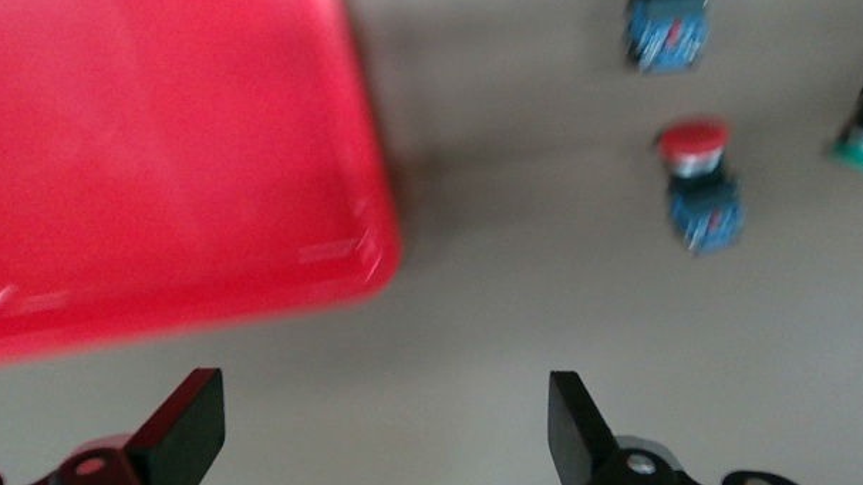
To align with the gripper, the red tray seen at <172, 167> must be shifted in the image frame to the right.
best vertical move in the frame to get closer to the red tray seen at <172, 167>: up
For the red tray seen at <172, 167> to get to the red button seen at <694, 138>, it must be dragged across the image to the right.
